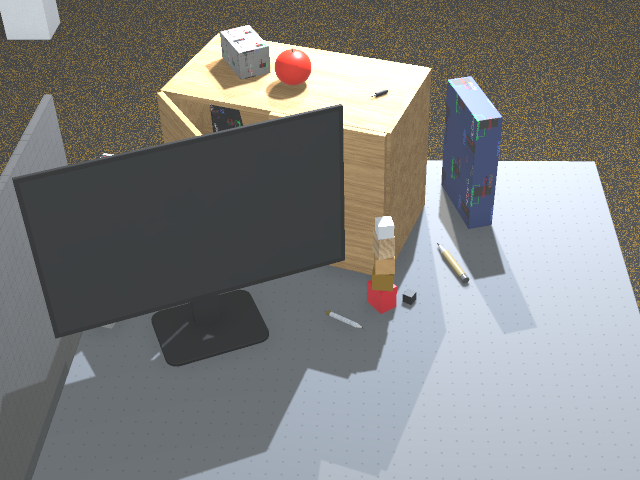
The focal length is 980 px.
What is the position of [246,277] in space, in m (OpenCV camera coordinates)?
(-0.150, 0.077, 2.011)

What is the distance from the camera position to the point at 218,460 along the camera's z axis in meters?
1.79

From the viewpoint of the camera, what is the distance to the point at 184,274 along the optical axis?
1946 mm

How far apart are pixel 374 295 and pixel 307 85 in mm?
472

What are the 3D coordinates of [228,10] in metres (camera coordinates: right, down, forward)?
(-0.464, -1.163, 4.976)

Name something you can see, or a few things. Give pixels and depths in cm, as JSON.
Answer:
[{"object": "box", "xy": [470, 151], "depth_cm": 219.3}, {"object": "block", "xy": [383, 247], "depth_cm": 198.3}]

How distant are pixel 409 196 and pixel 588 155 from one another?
187.7cm

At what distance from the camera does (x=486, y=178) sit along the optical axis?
2.22 meters

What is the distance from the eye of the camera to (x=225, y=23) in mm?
4862

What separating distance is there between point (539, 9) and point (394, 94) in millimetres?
3089

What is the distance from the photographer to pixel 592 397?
188.3 centimetres

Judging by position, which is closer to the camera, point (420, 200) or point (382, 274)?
point (382, 274)

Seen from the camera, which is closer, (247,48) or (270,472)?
(270,472)

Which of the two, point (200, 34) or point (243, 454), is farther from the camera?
point (200, 34)

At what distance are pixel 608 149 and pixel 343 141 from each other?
7.247ft

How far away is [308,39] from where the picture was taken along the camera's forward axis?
4.70 m

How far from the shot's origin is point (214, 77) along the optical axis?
2.15m

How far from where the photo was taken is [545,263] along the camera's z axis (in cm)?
219.7
